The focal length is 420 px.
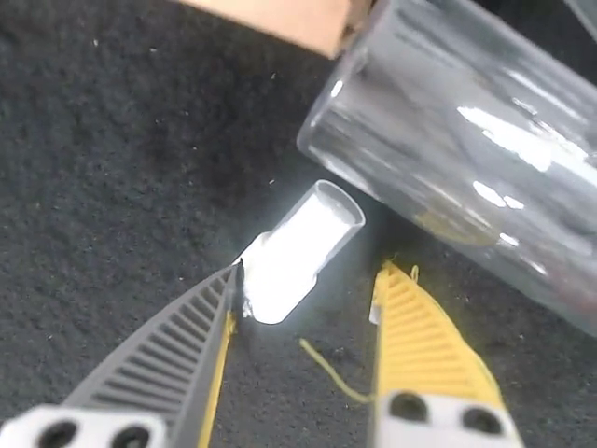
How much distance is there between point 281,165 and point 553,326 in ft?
0.324

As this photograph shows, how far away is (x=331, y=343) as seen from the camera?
154 mm

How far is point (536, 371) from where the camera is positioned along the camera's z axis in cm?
13.9

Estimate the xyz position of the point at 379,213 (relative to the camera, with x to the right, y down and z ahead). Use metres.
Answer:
(0.028, -0.002, 0.133)

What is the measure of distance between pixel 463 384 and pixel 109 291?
13.6cm

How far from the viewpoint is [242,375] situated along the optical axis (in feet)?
0.552

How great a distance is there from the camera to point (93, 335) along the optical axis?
181mm

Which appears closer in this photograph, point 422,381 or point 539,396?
point 422,381

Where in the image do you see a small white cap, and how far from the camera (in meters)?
(300, 248), 0.123 meters

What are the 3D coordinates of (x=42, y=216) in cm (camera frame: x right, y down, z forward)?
(-9.6, -0.1, 16.6)

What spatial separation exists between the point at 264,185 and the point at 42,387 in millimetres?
154

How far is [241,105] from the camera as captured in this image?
13.2 cm

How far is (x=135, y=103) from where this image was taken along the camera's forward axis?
0.140 meters

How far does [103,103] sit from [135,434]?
110 mm

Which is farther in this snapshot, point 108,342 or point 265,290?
point 108,342

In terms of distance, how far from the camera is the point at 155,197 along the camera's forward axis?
15.0 centimetres

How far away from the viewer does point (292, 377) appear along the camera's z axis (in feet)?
0.534

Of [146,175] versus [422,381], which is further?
[146,175]

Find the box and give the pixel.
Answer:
(281, 17)
